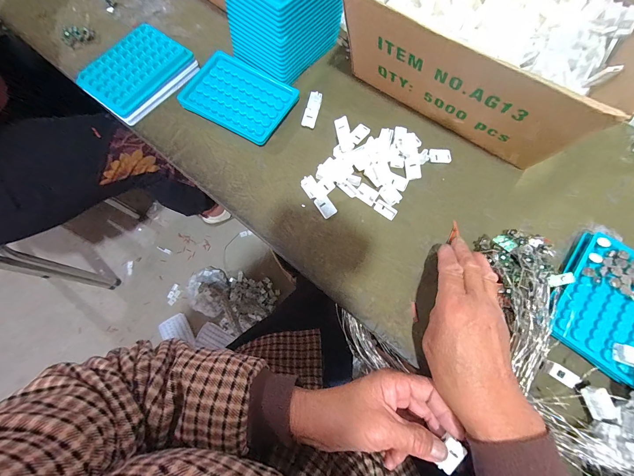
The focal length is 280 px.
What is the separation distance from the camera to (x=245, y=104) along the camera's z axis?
0.376 metres

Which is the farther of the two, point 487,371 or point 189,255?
point 189,255

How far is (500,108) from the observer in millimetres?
283

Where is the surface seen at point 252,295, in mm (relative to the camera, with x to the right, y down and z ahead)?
(-216, 192, 950)

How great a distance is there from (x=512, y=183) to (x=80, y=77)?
0.574 metres

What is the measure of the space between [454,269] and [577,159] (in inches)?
10.07

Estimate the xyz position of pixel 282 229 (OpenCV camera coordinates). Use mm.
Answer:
(-41, -10, 333)

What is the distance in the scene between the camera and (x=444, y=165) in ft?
1.189

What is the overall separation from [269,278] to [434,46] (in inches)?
34.03

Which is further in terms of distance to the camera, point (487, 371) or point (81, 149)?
point (81, 149)

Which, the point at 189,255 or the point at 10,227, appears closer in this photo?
the point at 10,227

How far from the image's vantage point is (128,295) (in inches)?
39.76

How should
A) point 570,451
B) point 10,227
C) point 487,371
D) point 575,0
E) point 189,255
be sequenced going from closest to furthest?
1. point 487,371
2. point 570,451
3. point 575,0
4. point 10,227
5. point 189,255

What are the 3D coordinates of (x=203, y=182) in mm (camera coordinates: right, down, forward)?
(-142, -69, 350)

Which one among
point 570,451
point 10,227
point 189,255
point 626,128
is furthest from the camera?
point 189,255

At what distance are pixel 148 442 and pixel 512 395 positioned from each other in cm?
30.3

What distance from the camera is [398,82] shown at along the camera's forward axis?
35.3 centimetres

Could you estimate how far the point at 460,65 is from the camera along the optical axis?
266 millimetres

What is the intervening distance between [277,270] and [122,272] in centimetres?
56.4

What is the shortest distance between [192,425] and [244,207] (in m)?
0.223

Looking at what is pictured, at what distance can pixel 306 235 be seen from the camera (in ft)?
1.089

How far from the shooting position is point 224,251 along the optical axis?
1.054 m

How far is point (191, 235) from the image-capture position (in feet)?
3.509
